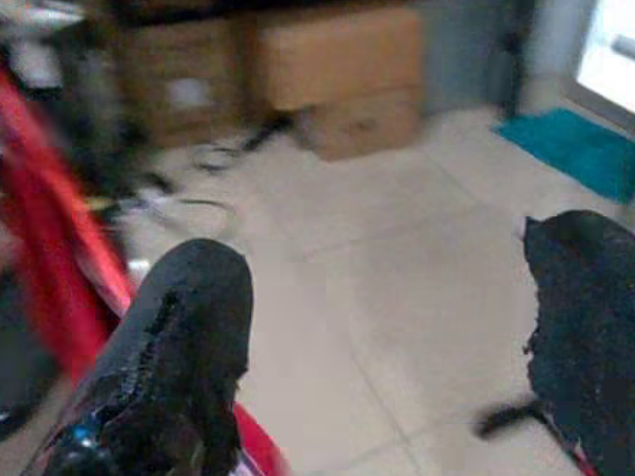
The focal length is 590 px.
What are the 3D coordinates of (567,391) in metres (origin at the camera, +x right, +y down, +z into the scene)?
(0.037, 0.023, 0.086)

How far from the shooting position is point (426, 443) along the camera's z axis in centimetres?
104.6

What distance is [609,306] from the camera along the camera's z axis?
7.2 cm

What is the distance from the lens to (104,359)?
6.9cm

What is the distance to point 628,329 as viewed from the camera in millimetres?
68

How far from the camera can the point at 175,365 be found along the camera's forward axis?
0.070 metres

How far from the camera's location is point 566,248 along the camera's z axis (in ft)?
0.272

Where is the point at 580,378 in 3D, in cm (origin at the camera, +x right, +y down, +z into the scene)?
(3.7, 2.0, 8.1)

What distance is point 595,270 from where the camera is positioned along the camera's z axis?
0.074m

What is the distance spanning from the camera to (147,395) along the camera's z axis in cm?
6.4

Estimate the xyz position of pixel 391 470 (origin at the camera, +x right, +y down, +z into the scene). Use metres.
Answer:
(0.129, 0.400, 1.010)

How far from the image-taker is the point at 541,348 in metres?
0.097
